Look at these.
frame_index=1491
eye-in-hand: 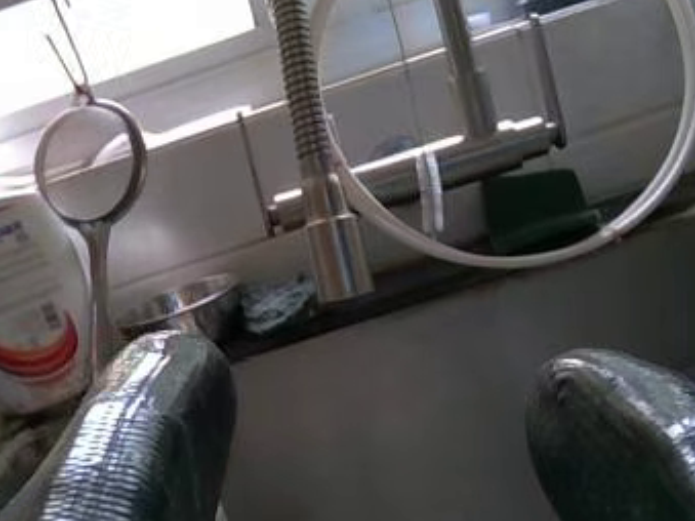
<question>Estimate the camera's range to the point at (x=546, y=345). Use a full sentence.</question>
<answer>The distance between the lens and the point at (x=546, y=345) is 514 mm.</answer>
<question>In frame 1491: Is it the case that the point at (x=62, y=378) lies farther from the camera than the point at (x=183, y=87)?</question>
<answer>No.</answer>
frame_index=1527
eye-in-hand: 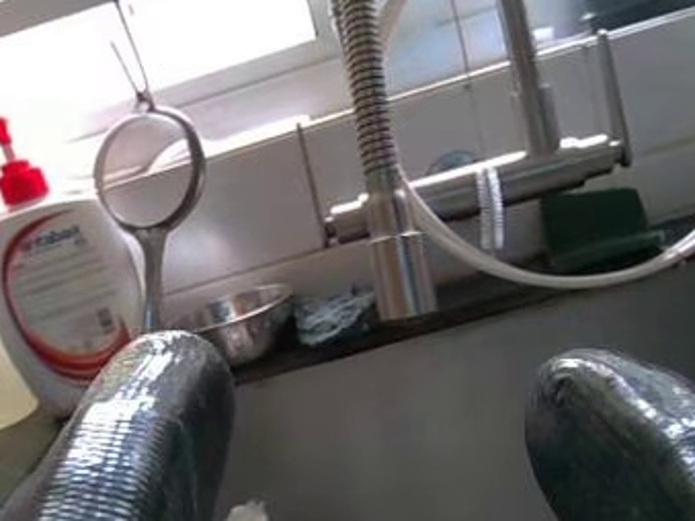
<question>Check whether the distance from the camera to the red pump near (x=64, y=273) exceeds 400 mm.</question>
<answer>Yes.</answer>
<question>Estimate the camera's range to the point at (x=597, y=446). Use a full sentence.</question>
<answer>As far as I can tell, the point at (x=597, y=446) is 83 mm from the camera.</answer>
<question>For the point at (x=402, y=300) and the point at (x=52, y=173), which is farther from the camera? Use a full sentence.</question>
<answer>In this photo, of the point at (x=402, y=300) and the point at (x=52, y=173), the more distant one is the point at (x=52, y=173).</answer>
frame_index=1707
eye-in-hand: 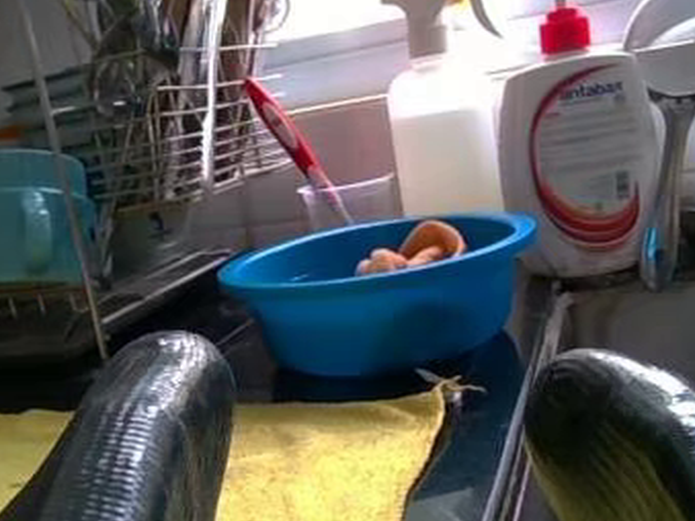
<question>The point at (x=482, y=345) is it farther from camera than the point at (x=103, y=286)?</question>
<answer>No.</answer>
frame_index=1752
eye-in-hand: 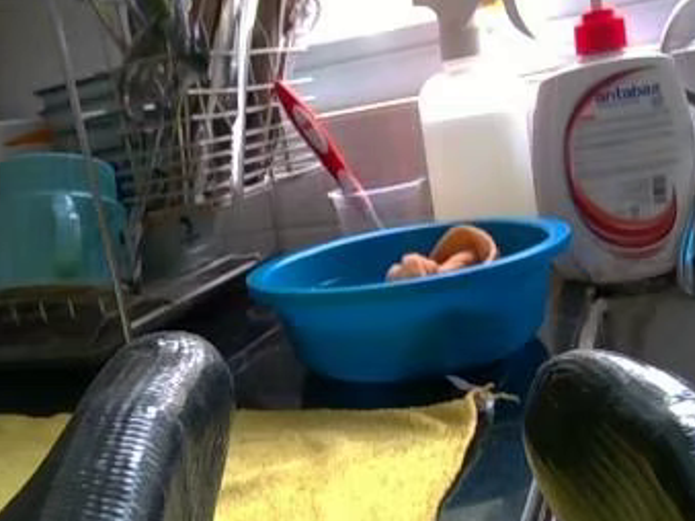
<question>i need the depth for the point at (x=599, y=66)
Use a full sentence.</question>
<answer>As far as I can tell, the point at (x=599, y=66) is 487 mm from the camera.</answer>
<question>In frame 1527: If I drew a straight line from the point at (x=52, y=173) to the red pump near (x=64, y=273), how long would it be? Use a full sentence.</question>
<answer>The direct distance between the point at (x=52, y=173) and the red pump near (x=64, y=273) works out to 80 mm.</answer>
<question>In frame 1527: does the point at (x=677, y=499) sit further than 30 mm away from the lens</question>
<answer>Yes.</answer>
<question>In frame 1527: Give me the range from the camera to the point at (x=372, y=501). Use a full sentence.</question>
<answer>The distance between the lens and the point at (x=372, y=501) is 521 mm.</answer>
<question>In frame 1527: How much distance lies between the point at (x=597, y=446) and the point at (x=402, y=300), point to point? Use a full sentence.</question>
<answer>A straight line from the point at (x=597, y=446) to the point at (x=402, y=300) would be 230 mm long.</answer>
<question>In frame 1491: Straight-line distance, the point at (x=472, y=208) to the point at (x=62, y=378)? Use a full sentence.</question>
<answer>A straight line from the point at (x=472, y=208) to the point at (x=62, y=378) would be 282 mm long.</answer>
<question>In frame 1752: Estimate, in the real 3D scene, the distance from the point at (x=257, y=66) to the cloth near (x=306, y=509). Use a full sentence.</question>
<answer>As the crow flies, the point at (x=257, y=66) to the cloth near (x=306, y=509) is 335 mm.</answer>
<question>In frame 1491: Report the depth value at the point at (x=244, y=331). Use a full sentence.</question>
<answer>The camera is separated from the point at (x=244, y=331) by 515 mm.</answer>
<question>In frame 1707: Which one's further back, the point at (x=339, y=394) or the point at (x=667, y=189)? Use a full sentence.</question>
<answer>In terms of distance to the camera, between the point at (x=339, y=394) and the point at (x=667, y=189) the larger belongs to the point at (x=667, y=189).</answer>
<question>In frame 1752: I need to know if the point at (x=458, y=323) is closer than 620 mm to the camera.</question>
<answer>Yes.</answer>
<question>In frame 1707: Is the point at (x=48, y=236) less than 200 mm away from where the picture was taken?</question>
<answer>No.</answer>
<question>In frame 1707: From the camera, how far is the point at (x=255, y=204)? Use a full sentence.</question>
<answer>In camera coordinates, the point at (x=255, y=204) has a depth of 646 mm.</answer>
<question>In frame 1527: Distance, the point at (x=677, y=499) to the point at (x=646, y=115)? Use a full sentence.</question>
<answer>The distance separating the point at (x=677, y=499) and the point at (x=646, y=115) is roughly 503 mm.</answer>
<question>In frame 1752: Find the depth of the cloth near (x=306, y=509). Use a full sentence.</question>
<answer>The cloth near (x=306, y=509) lies at roughly 273 mm from the camera.</answer>
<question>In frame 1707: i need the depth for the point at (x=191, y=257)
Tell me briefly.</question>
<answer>The point at (x=191, y=257) sits 615 mm from the camera.</answer>
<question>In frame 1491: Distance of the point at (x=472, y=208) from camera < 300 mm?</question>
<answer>No.</answer>
